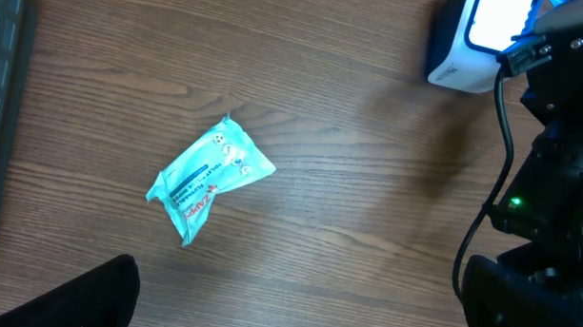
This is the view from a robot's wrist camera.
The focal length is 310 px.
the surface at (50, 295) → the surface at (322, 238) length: 31.8 cm
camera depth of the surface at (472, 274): 8.3 cm
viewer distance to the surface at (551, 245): 21.8 cm
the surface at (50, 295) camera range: 6.6 cm
